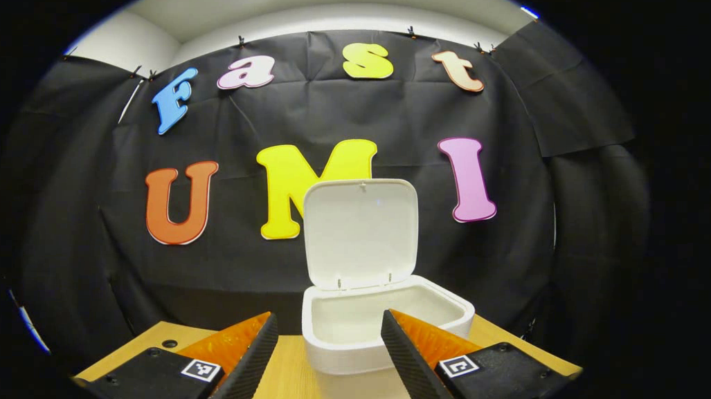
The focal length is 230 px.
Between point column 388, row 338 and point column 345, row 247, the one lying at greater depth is point column 345, row 247.
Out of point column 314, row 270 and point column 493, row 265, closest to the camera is point column 314, row 270.
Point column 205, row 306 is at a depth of 46.0cm.
